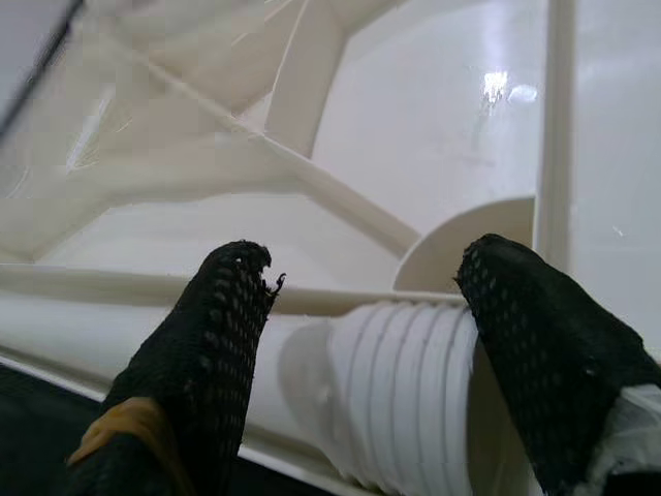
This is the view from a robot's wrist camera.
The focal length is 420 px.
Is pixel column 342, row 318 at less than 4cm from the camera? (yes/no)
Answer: No.
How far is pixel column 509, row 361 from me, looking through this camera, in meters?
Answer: 0.076m.
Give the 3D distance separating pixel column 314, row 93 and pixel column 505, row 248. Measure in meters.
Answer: 0.151m.
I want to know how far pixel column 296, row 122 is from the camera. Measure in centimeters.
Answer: 20.2cm.
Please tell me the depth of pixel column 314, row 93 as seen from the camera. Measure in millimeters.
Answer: 207mm.
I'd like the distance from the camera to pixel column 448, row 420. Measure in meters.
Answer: 0.075m.
